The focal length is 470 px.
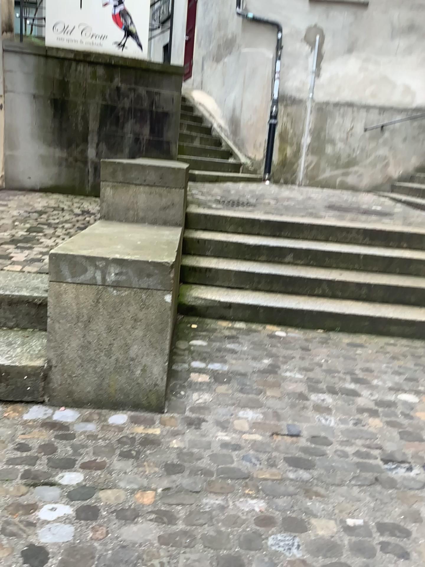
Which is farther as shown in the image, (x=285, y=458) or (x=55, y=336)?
(x=55, y=336)

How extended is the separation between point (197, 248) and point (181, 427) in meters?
1.95

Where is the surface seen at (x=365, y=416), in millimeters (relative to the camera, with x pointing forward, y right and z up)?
(2094, 683, -619)

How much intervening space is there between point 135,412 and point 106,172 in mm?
1472

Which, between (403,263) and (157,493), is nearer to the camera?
(157,493)

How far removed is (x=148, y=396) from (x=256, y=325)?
123 cm

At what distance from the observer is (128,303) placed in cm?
190

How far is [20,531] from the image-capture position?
1.33 m

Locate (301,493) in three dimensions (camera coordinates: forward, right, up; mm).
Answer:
(1569, 298, -722)

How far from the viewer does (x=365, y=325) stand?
317 centimetres

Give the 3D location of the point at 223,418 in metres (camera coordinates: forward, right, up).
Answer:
(1.99, 0.05, -0.60)

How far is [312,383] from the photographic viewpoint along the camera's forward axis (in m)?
2.36

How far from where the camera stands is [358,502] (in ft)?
5.10

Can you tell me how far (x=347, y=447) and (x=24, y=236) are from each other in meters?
2.46

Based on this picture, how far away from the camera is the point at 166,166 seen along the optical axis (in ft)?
9.14

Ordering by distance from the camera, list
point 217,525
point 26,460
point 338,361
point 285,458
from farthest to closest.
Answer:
point 338,361 → point 285,458 → point 26,460 → point 217,525

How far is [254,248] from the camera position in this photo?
369cm

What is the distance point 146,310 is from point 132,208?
1026 mm

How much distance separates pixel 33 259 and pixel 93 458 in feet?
4.83

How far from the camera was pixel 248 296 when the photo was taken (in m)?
3.30

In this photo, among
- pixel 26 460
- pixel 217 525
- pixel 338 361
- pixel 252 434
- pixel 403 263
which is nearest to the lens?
pixel 217 525

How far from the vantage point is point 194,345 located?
8.82ft

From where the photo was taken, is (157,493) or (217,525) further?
(157,493)
